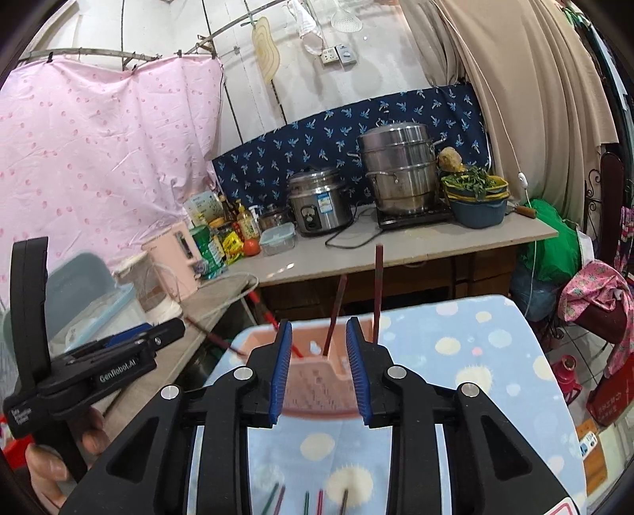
The distance from the camera to point [432, 411] is two inches.
The distance from the camera to point [446, 174] is thirty-three inches.
The distance from the camera to point [496, 395] is ten inches.
The distance from the camera to point [395, 210] is thirty-three inches.
The distance from the camera to point [246, 112] is forty-six inches.
The distance from the camera to point [218, 281] is thirty-two inches.
